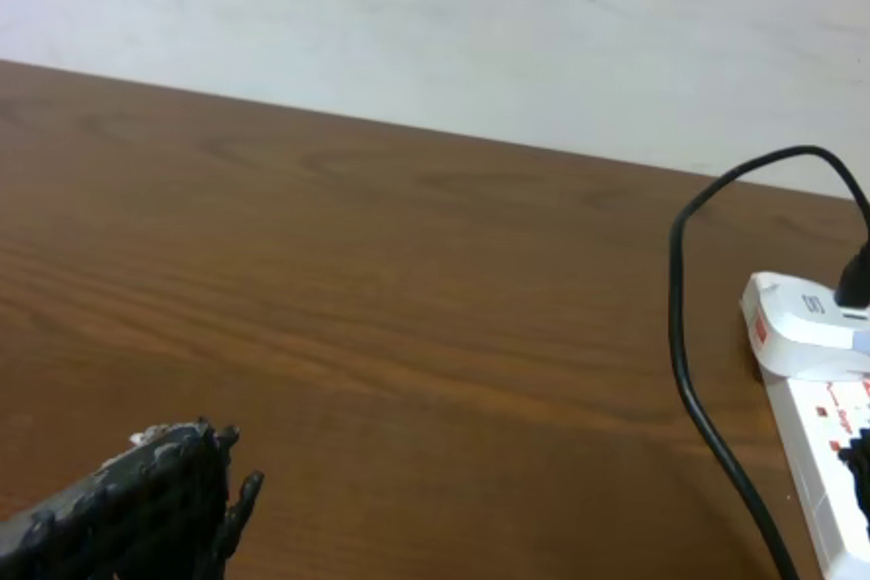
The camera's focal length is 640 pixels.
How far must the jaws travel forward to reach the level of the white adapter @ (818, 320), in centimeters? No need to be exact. The white adapter @ (818, 320) is 21 centimeters ahead.
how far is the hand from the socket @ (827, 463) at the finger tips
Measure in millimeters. Approximately 250 millimeters.
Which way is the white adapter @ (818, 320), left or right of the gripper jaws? Right for the white adapter @ (818, 320).
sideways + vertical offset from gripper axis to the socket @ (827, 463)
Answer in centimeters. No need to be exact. Move 14 centimeters right and 14 centimeters down.
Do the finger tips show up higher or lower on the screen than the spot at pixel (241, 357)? In the frame, the finger tips appear lower than the spot at pixel (241, 357).
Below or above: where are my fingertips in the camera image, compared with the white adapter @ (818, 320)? The fingertips appear below the white adapter @ (818, 320) in the camera image.
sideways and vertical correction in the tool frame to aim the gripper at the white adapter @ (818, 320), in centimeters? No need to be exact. Shift 15 centimeters right and 10 centimeters down.
